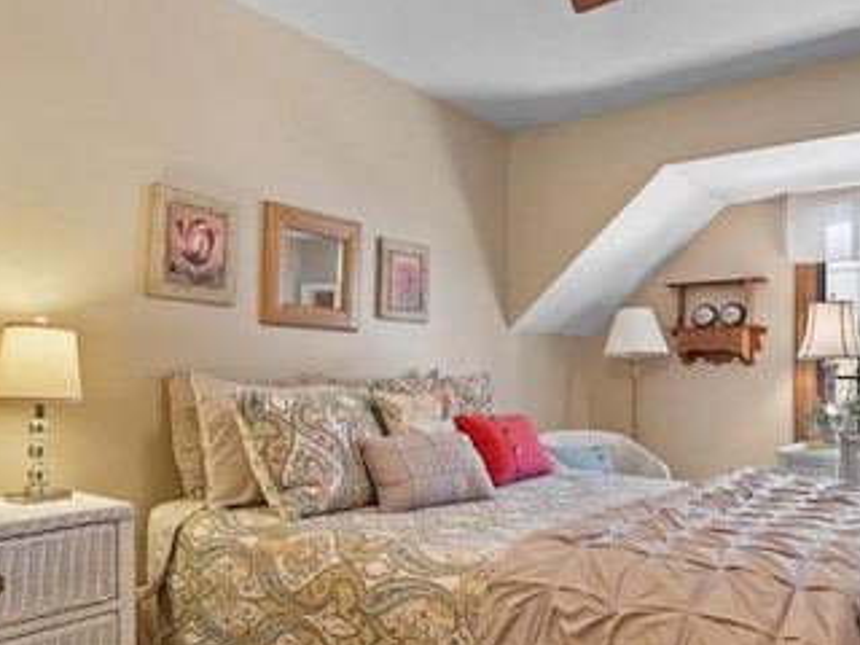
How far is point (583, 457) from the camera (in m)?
3.720
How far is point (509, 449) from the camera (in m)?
2.918
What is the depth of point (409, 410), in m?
2.727
